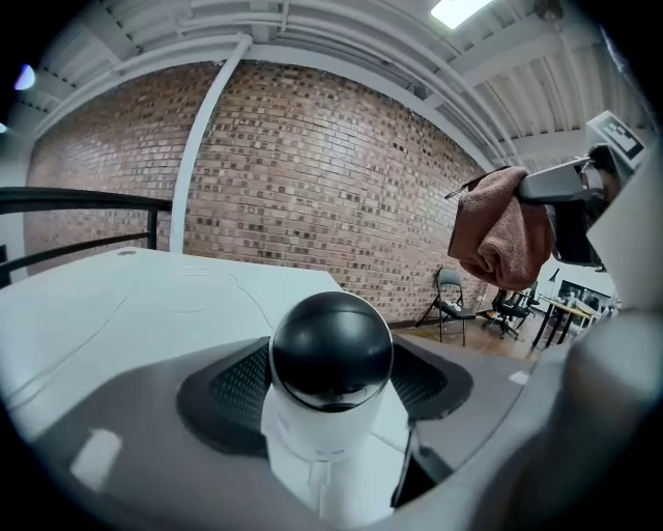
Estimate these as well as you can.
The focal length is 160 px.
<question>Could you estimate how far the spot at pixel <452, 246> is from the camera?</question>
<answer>5.9 in.</answer>
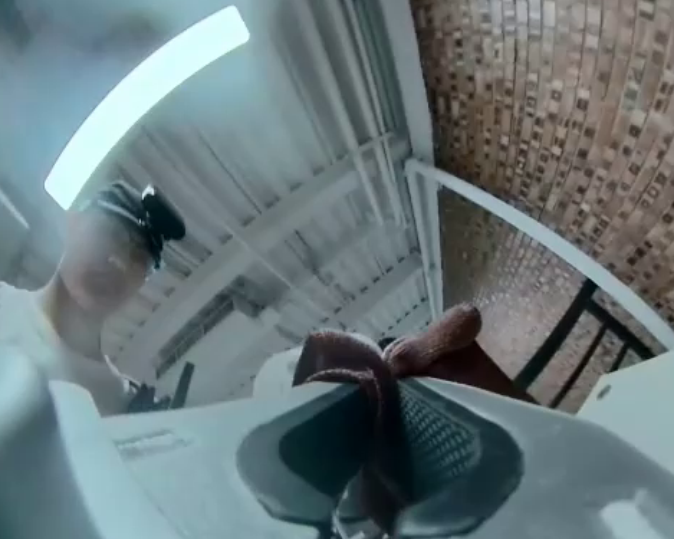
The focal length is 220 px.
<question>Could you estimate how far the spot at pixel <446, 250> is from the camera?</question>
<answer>91.4 in.</answer>
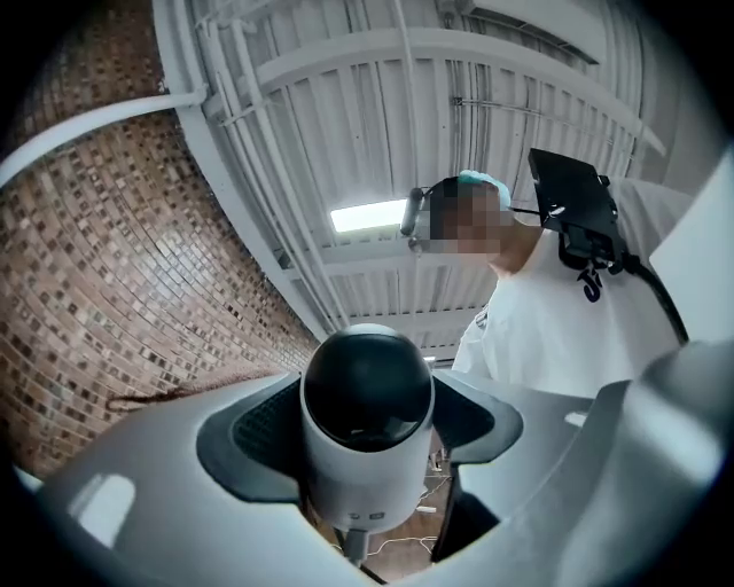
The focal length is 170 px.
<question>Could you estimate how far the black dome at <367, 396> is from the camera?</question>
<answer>3.3 in.</answer>
